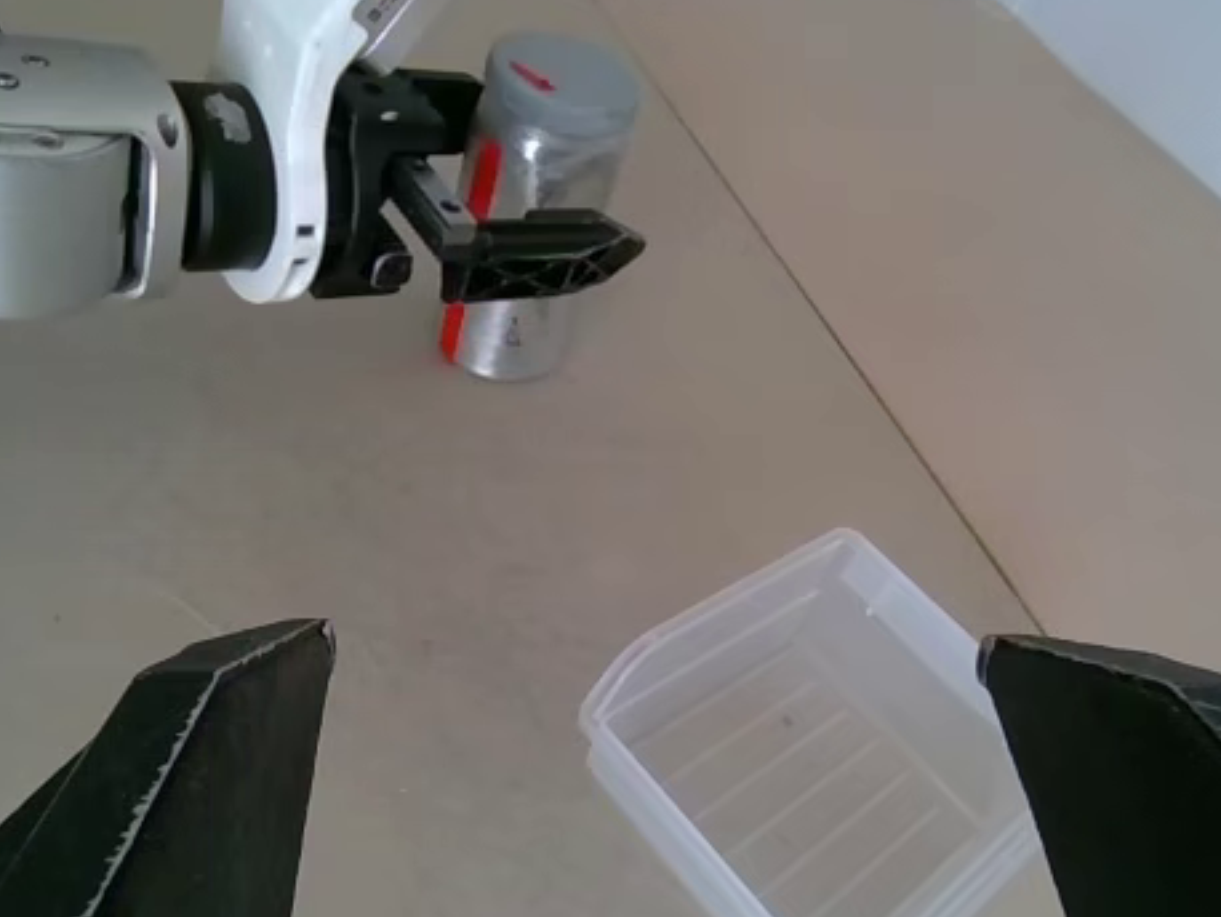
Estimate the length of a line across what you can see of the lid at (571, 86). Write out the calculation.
Real size ≈ 4.9 cm
Endpoints: (485, 72), (637, 98)
Apparent size = √((637 - 485)² + (98 - 72)²) = 154 px
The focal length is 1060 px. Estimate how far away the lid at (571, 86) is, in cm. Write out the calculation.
Distance = focal length · real size / apparent size = 1060 · 4.9 / 154 = 33.7 cm
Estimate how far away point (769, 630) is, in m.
0.328
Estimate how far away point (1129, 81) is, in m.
0.752
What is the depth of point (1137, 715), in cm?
7.8
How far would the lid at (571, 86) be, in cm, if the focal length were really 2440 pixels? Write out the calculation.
Distance = focal length · real size / apparent size = 2440 · 4.9 / 154 = 77.6 cm
